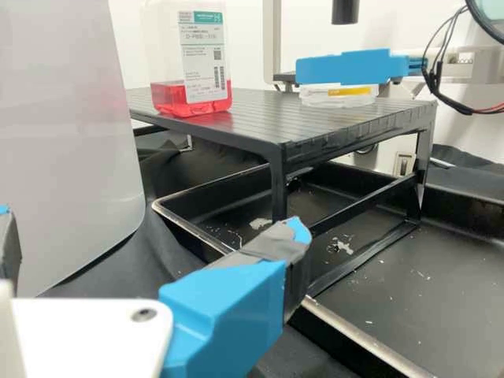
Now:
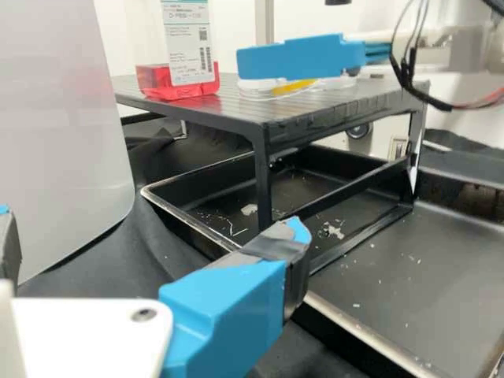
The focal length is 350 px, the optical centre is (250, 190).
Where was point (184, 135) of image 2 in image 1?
[190, 147]
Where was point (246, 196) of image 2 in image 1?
[255, 210]
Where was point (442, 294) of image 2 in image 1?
[452, 311]
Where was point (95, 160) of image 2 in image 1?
[109, 174]
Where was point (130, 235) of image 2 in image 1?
[141, 248]
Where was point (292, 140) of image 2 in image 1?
[307, 160]
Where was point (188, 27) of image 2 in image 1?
[204, 48]
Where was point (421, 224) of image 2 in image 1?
[428, 240]
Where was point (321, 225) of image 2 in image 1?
[330, 240]
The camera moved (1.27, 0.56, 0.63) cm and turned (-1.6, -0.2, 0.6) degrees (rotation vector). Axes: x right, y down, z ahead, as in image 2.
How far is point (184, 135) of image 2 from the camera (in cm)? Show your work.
Match in image 1: (190, 147)
Lens distortion: small
Without the rotation = (190, 147) rotated by (1.6, 0.2, -0.6) degrees = (191, 138)
Parallax in x = 191 - 184 = 7 px, too small to triangulate
Depth ≈ 79.9 cm
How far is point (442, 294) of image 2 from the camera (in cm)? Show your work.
Match in image 1: (452, 311)
Lens distortion: small
Without the rotation = (452, 311) rotated by (1.6, 0.2, -0.6) degrees = (453, 298)
Parallax in x = 453 - 442 = 11 px
Pixels from centre = 453 - 250 = 203 px
Depth = (focal length · move right - pixels from centre · move ahead) / parallax = (350 · 1.27 - 203 · 0.63) / 11 = (444.5 - 127.89) / 11 = 316.61 / 11 = 28.8 cm
